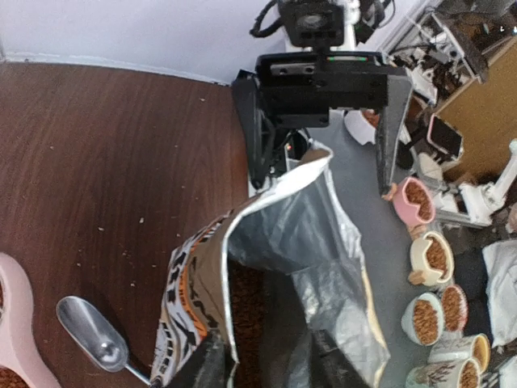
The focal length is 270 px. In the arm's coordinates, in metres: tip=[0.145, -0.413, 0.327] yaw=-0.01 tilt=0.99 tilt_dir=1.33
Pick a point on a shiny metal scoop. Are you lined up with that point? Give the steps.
Shiny metal scoop: pixel (85, 323)
Spot straight below the gripper: (195, 341)
Offset right in the picture ~ -0.149 m
Offset up in the picture ~ -0.001 m
Picture right, in the arm's axes = (cos(yaw), sin(yaw)) = (cos(-0.01), sin(-0.01)) = (1.000, -0.010)
Picture up, in the arm's axes = (-sin(yaw), cos(yaw)) = (0.010, 1.000)
Move = offset right * picture right + offset up * picture up = -0.149 * (1.000, -0.010) + (-0.001) * (0.010, 1.000) = (-0.149, 0.000) m
Goal = tip + move = (0.145, -0.413) + (-0.149, 0.000) = (-0.004, -0.413) m
Distance to move = sqrt((-0.149)**2 + 0.000**2) = 0.149 m
Lined up (within 0.02 m)? 0.149 >= 0.02, so no
